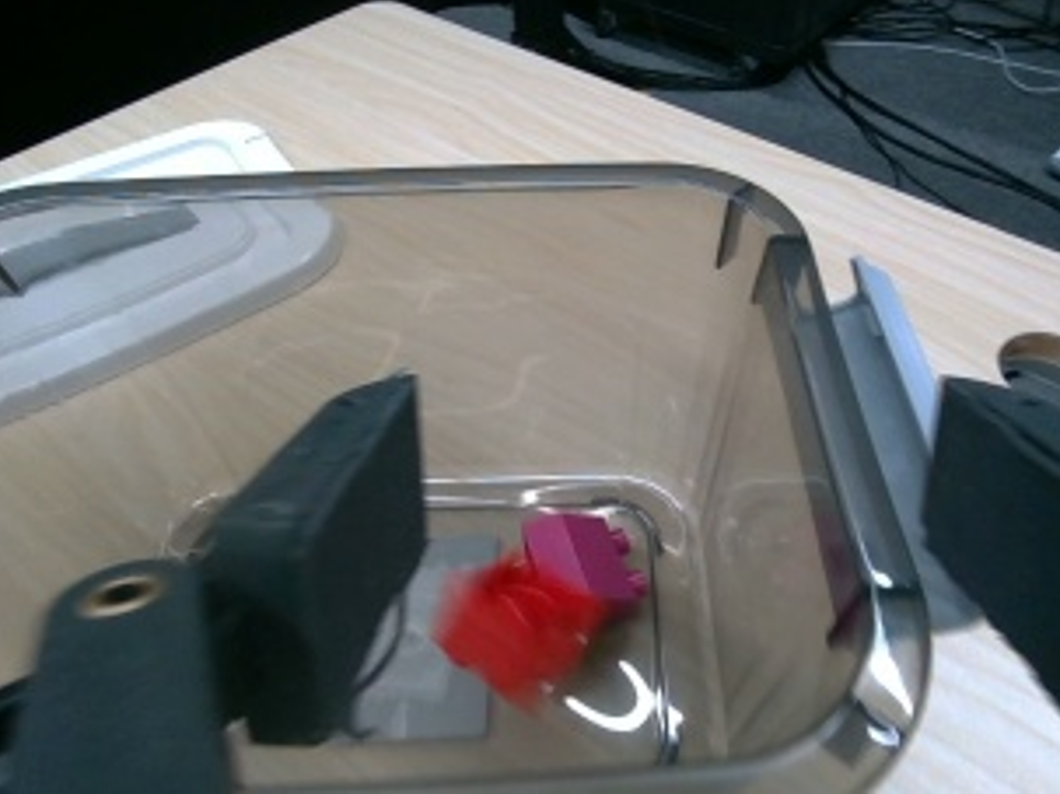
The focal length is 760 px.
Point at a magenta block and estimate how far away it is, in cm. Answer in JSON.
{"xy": [589, 561], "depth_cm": 23.6}
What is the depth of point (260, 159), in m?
0.43
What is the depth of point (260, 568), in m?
0.06
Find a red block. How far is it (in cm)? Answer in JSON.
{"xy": [516, 627], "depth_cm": 22.4}
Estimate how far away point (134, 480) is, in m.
0.27
